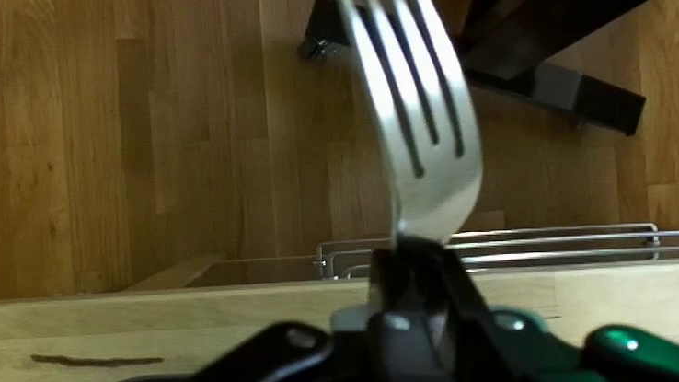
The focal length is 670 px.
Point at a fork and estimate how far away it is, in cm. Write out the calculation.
Location: (427, 125)
Edges: (374, 111), (468, 89)
Apparent size = √((468 - 374)² + (111 - 89)²) = 97 px
Physical size ≈ 2.2 cm
Distance from the camera = focal length × physical size / apparent size = 670 × 2.2 / 97 = 15.2 cm
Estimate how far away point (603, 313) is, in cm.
42.7
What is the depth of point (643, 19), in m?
1.307
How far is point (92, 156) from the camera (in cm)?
133.1
